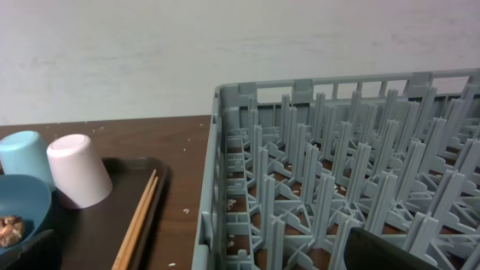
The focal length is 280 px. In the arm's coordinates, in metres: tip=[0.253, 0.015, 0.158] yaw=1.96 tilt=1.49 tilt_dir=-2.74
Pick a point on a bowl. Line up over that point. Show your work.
Bowl: pixel (11, 194)
Going straight down, the gripper lands: below the image
Error right in the image ≈ -0.278 m
Error up in the image ≈ 0.227 m
Image right, in the arm's axes = (cos(yaw), sin(yaw)) = (cos(1.96), sin(1.96)) = (-0.379, 0.925)
Image up, in the arm's axes = (-sin(yaw), cos(yaw)) = (-0.925, -0.379)
Move = error right × image right + error up × image up = -0.278 × (-0.379, 0.925) + 0.227 × (-0.925, -0.379) = (-0.105, -0.343) m
Target = tip + move = (0.253, 0.015) + (-0.105, -0.343) = (0.148, -0.328) m
Length of the move = √((-0.105)² + (-0.343)²) = 0.359 m
Lined up before the move (within 0.02 m)? 0.359 ≥ 0.02, so no
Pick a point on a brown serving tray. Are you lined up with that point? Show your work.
Brown serving tray: pixel (90, 228)
Going straight down, the gripper lands: below the image
Error right in the image ≈ -0.161 m
Error up in the image ≈ 0.186 m
Image right, in the arm's axes = (cos(yaw), sin(yaw)) = (cos(1.96), sin(1.96)) = (-0.379, 0.925)
Image up, in the arm's axes = (-sin(yaw), cos(yaw)) = (-0.925, -0.379)
Move = error right × image right + error up × image up = -0.161 × (-0.379, 0.925) + 0.186 × (-0.925, -0.379) = (-0.111, -0.219) m
Target = tip + move = (0.253, 0.015) + (-0.111, -0.219) = (0.142, -0.204) m
Length of the move = √((-0.111)² + (-0.219)²) = 0.246 m
Lined up (within 0.02 m)? 0.246 ≥ 0.02, so no
